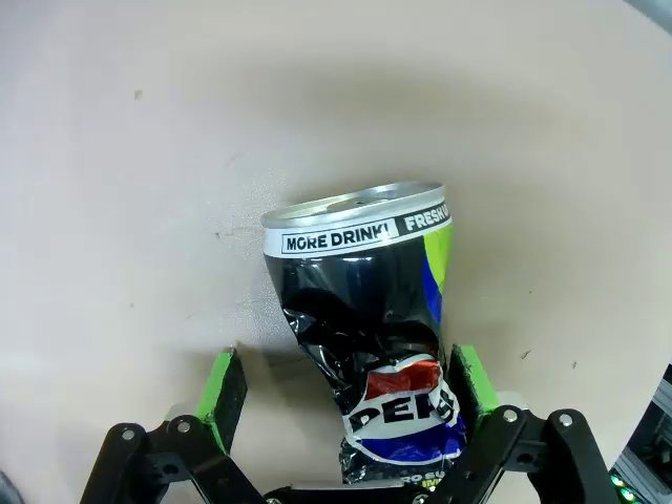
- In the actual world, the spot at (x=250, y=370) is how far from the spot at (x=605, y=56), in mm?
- 209 millimetres
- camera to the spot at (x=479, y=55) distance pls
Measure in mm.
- 121 millimetres
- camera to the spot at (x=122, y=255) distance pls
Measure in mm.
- 137 millimetres
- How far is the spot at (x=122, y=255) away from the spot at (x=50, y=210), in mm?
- 42 millimetres
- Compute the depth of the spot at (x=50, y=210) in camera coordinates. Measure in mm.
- 130 millimetres
